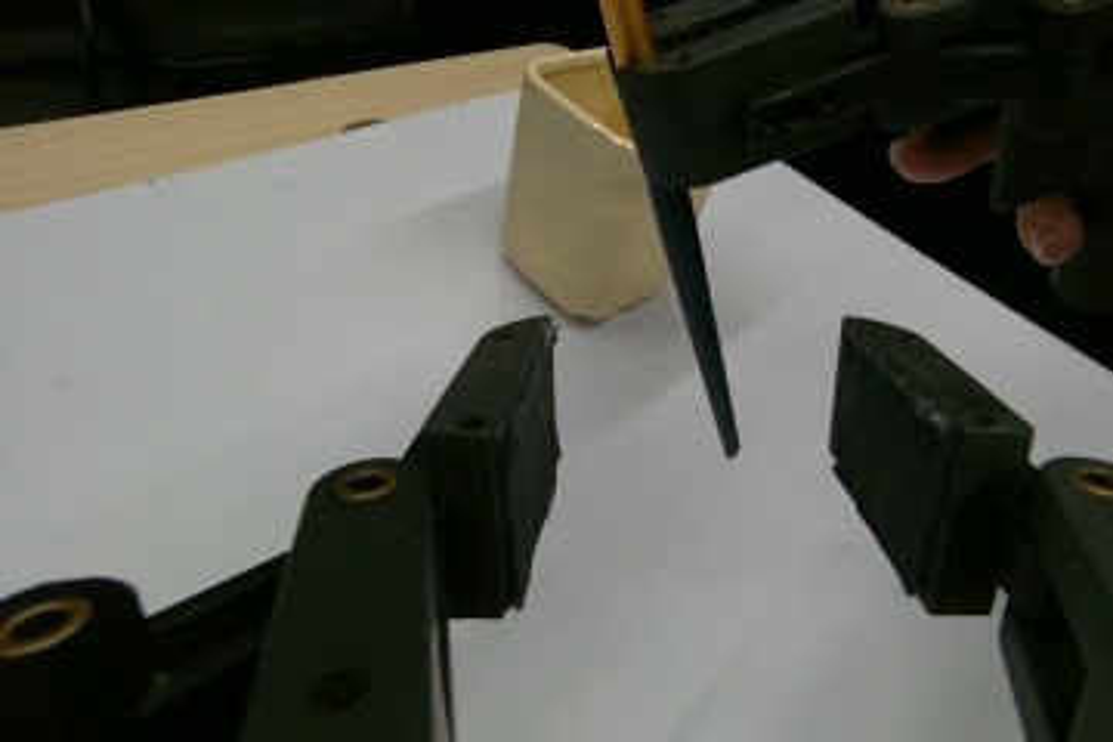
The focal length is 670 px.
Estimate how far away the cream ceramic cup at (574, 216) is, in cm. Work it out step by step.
Real size ≈ 12.5 cm
Edges: (534, 64), (601, 318)
Size in the image = √((601 - 534)² + (318 - 64)²) = 263 px
Distance = focal length × real size / size in the image = 670 × 12.5 / 263 = 31.8 cm
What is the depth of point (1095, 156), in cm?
14.4
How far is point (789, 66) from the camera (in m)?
0.108
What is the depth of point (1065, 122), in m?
0.102
